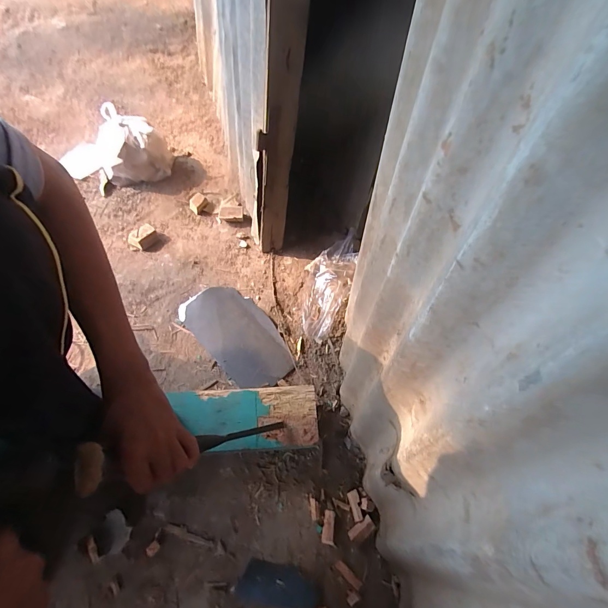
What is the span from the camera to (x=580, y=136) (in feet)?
0.409

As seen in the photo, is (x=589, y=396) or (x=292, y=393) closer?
(x=589, y=396)

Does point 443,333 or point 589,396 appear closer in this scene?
point 589,396

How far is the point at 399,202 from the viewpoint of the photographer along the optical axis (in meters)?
0.331

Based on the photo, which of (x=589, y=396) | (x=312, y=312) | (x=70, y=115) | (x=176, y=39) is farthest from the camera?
(x=176, y=39)

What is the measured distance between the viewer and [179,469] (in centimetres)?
37.8

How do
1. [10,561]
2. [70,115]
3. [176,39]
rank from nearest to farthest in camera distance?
[10,561]
[70,115]
[176,39]

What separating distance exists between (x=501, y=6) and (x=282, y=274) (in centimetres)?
60.4

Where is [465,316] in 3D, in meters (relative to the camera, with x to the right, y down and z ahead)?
(0.104, 0.008, 0.217)

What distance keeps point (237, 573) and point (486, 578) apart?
1.240 feet

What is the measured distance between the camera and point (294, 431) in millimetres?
526

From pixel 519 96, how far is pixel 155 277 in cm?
69.2

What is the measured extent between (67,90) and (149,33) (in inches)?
15.36

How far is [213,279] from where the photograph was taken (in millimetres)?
715

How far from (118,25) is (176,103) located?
20.61 inches

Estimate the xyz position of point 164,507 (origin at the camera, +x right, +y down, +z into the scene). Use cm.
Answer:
(-21.1, 30.9, 51.2)

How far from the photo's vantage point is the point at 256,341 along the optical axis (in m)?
0.660

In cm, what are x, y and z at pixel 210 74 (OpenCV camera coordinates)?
(-27.9, -68.7, 101.2)

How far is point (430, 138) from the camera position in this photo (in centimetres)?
26.6

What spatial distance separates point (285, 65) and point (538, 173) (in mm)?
413

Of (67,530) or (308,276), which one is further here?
(308,276)

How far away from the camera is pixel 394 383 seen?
1.117 ft

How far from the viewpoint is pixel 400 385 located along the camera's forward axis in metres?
0.333
